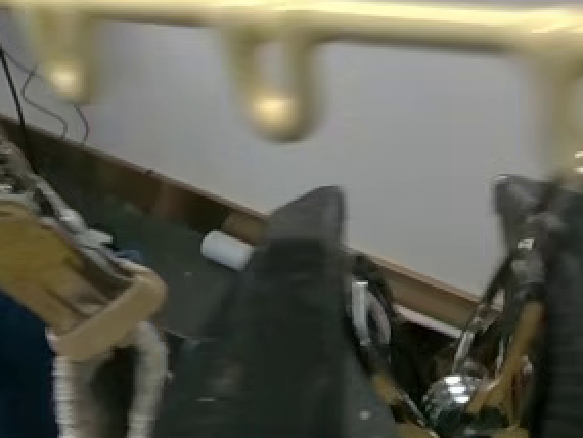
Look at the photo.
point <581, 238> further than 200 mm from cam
No
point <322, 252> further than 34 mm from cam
Yes
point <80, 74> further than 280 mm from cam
No
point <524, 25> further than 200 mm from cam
No
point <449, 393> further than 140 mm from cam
No
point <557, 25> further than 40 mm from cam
Yes
